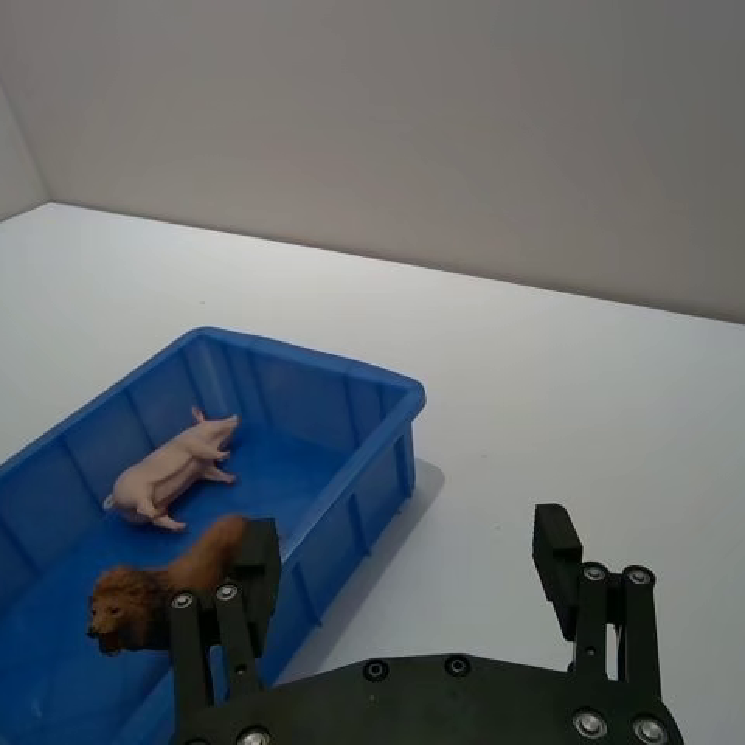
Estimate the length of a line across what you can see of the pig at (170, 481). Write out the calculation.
Actual size ~ 9.1 cm
Endpoints: (131, 520), (237, 418)
Size in the image = sqrt((237 - 131)**2 + (520 - 418)**2) = 147 px
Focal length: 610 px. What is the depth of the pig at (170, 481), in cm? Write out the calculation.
Distance from the camera = focal length * actual size / size in the image = 610 * 9.1 / 147 = 37.8 cm
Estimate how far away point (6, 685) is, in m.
0.295
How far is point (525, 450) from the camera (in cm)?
38.8
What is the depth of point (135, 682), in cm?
29.2
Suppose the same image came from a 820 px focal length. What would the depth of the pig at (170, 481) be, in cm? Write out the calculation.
Distance from the camera = focal length * actual size / size in the image = 820 * 9.1 / 147 = 50.8 cm
